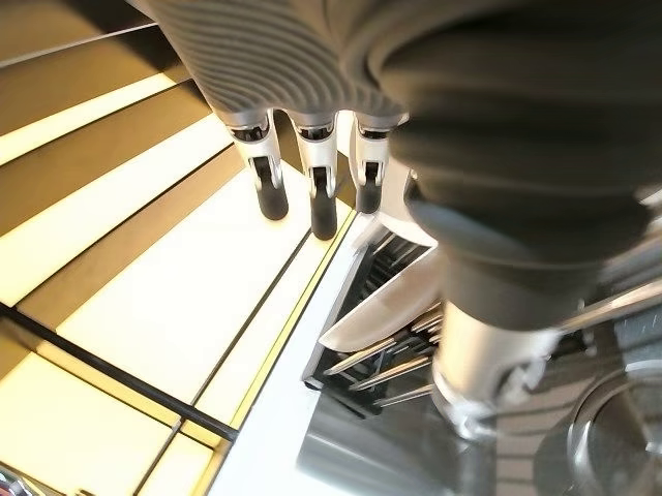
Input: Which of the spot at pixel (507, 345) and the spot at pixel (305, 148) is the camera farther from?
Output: spot at pixel (305, 148)
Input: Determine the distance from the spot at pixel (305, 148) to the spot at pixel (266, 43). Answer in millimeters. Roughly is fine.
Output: 79
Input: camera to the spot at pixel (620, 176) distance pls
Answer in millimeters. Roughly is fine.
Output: 50
